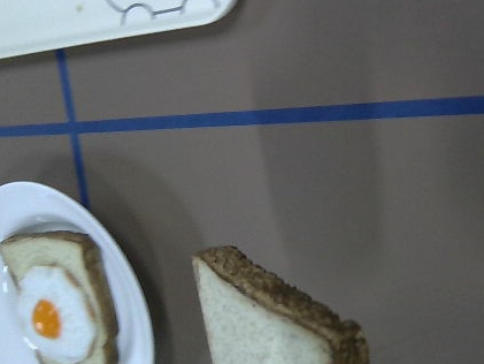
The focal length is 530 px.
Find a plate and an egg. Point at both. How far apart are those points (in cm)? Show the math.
Plate: pixel (20, 206), depth ≈ 45.4 cm
Egg: pixel (56, 312), depth ≈ 45.3 cm
Offset in the image plane ≈ 9.6 cm
Depth offset = 45.4 - 45.3 = 0.1 cm
Total distance = √(offset in the image plane² + depth offset²) = √(9.6² + 0.1²) = 9.6 cm
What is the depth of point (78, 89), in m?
0.436
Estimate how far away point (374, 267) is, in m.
0.337
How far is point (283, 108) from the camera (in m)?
0.350
